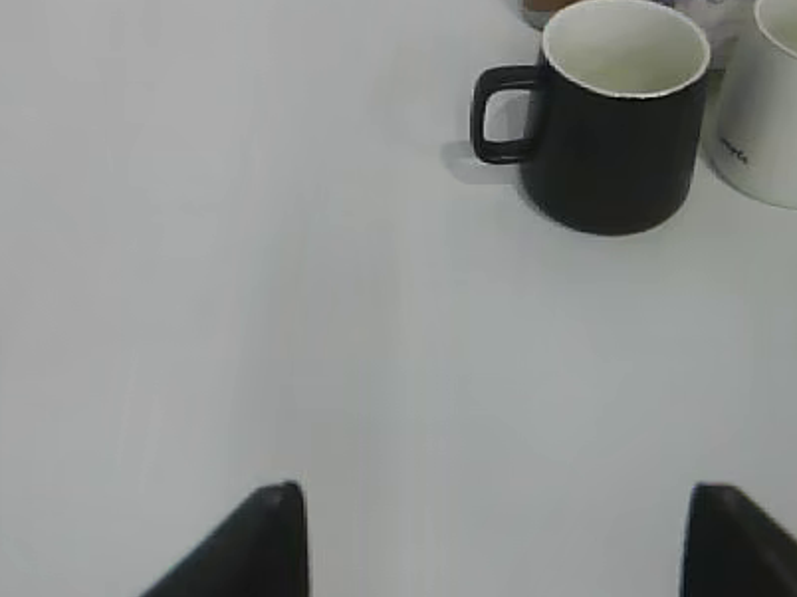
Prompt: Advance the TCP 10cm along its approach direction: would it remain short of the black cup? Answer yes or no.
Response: yes

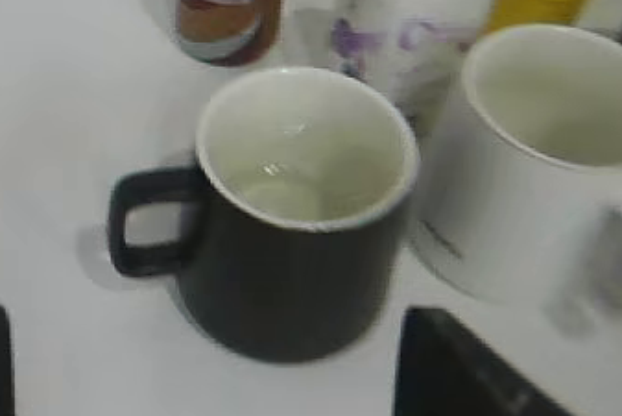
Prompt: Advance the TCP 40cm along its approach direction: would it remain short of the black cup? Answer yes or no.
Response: no

